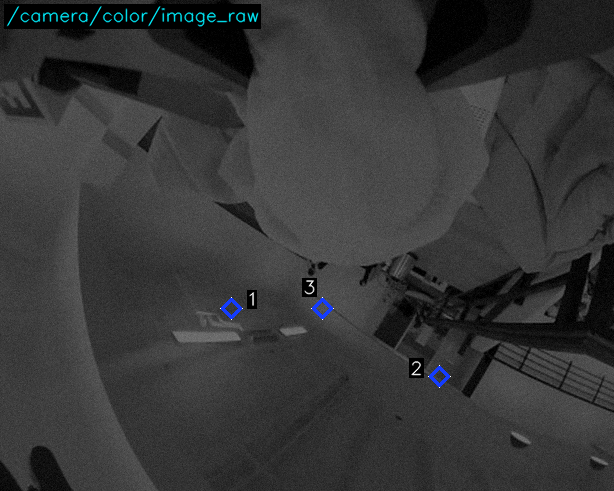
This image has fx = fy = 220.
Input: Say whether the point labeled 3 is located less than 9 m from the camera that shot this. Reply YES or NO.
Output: YES
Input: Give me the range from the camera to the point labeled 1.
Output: about 4.61 m
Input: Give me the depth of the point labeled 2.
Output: about 4.62 m
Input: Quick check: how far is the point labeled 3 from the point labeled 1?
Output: about 2.32 m
